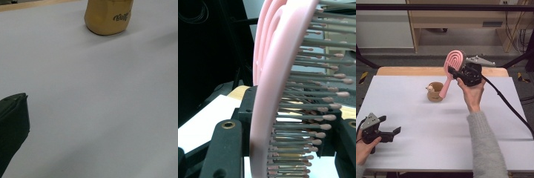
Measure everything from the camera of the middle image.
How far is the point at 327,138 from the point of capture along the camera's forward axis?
0.082 m

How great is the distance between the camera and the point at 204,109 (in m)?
0.549

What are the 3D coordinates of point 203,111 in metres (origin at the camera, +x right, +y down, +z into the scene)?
(-0.211, 0.075, 0.540)

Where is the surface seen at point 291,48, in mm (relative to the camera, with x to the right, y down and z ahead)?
(8, -13, 51)

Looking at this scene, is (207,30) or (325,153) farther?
(207,30)

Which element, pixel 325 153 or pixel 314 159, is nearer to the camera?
pixel 325 153

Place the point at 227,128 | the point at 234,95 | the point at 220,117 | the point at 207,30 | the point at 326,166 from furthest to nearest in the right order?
the point at 207,30, the point at 234,95, the point at 220,117, the point at 326,166, the point at 227,128

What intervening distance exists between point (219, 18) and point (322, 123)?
1.568 metres

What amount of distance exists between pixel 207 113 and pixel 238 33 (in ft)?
3.507

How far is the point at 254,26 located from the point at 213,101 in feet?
3.671

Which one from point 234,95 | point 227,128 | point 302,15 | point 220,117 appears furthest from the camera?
point 234,95

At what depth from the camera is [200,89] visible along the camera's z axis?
1.470m

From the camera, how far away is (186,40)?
127.1cm

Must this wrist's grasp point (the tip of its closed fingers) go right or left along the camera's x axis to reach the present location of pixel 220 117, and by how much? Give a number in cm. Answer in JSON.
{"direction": "left", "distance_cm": 15.1}

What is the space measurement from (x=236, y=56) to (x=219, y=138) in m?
1.514

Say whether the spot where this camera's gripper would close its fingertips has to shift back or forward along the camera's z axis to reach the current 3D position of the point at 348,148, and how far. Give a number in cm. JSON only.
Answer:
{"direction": "back", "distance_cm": 4.8}

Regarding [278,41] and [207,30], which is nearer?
[278,41]

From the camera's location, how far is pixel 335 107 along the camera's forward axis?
77mm

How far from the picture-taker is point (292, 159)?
0.089 metres

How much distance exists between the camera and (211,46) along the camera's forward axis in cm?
145.6

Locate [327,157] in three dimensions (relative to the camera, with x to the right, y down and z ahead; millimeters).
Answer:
(118, 133, 311)

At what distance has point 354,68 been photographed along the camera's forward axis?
1633 millimetres

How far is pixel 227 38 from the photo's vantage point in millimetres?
1442

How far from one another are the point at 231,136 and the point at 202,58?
4.894 feet

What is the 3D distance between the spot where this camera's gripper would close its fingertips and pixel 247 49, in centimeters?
145.0

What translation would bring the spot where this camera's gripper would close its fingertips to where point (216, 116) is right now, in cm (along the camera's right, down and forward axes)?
(-16.6, 8.0, 39.1)
